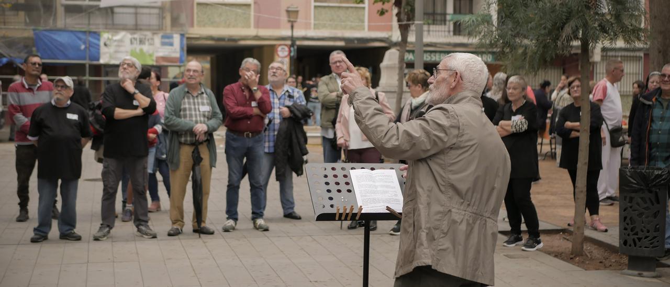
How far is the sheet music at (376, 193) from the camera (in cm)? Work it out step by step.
Edge pixels: (354, 190), (402, 191)
True span ≈ 29.6 cm
Span in pixels = sqrt((402 - 354)^2 + (191 - 190)^2) = 48 px
Focal length ≈ 800 px
Distance from the camera = focal length * true span / span in pixels = 800 * 29.6 / 48 = 493.3 cm
